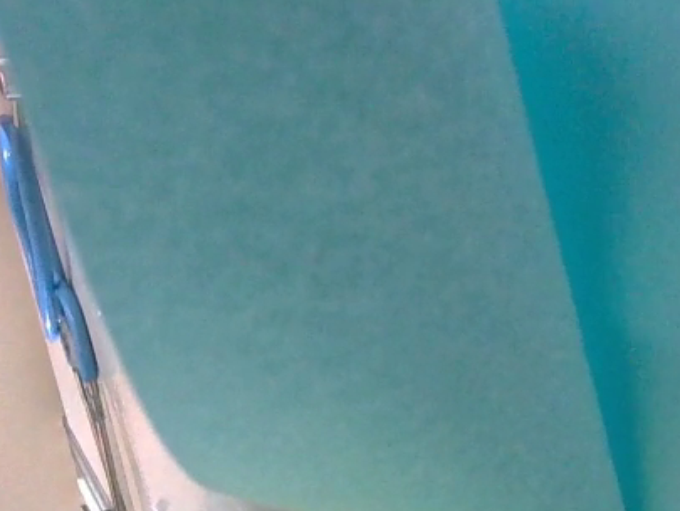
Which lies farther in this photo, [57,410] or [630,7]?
[57,410]

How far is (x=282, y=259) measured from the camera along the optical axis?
0.061 metres

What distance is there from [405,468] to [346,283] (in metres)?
0.020

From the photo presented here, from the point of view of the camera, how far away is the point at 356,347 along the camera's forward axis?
6.2cm

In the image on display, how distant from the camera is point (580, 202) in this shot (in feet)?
0.190

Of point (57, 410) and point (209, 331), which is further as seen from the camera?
point (57, 410)

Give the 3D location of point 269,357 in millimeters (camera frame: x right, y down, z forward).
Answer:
(-7, 10, 64)

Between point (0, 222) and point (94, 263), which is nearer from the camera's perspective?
point (94, 263)

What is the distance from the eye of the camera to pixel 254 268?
0.062 m

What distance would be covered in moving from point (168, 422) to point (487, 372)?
33mm

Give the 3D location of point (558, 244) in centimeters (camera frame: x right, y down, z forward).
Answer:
(2.0, -0.1, 6.1)

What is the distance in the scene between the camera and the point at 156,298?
0.208ft

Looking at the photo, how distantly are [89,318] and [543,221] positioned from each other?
0.334 m

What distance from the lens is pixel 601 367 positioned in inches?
2.33

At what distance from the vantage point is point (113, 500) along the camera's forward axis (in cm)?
44.8

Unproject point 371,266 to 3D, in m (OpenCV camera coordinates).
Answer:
(0.003, 0.001, 0.060)

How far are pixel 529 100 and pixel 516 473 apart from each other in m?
0.036

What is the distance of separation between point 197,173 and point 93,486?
23.39 inches

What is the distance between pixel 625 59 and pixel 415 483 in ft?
0.142

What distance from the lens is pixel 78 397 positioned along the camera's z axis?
1.668 feet

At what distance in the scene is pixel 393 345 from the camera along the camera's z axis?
0.202 feet
